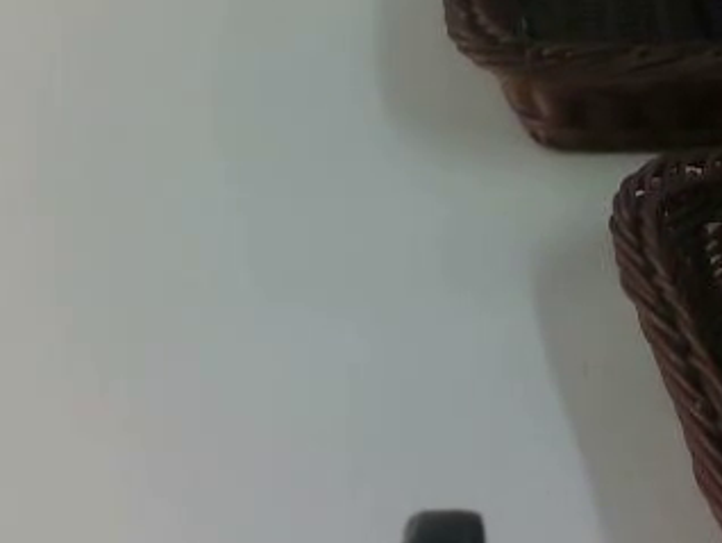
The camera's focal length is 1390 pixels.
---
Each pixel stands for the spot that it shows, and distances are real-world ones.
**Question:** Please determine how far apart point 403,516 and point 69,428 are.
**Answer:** Around 4.8 in

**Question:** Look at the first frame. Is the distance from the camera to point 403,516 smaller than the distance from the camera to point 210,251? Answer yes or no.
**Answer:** Yes

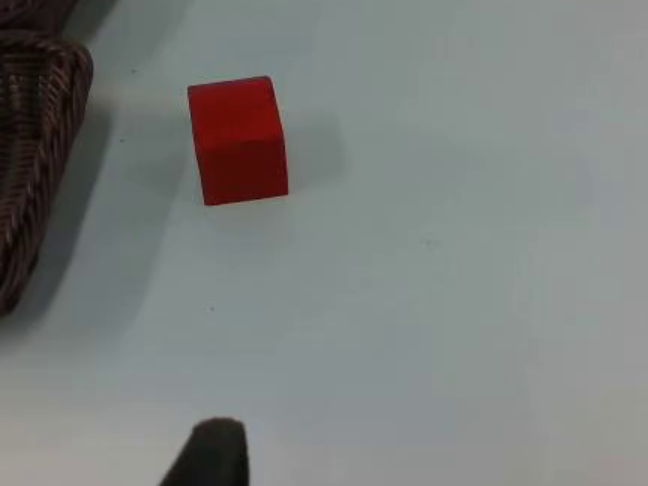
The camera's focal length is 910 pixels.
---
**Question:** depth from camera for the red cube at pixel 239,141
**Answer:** Around 18.7 in

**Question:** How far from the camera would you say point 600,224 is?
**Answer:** Around 19.6 in

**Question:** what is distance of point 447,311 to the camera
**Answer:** Around 18.3 in

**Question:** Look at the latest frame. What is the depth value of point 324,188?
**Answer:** Around 20.5 in

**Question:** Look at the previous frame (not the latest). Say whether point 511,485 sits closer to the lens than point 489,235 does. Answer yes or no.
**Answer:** Yes

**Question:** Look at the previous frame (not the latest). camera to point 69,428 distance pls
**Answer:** Around 19.4 in

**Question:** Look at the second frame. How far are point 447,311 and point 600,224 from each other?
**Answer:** Around 4.0 in

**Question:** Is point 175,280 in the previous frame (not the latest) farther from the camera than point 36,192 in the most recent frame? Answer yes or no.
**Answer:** Yes

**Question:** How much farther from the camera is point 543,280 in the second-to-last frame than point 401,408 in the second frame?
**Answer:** 3.9 in

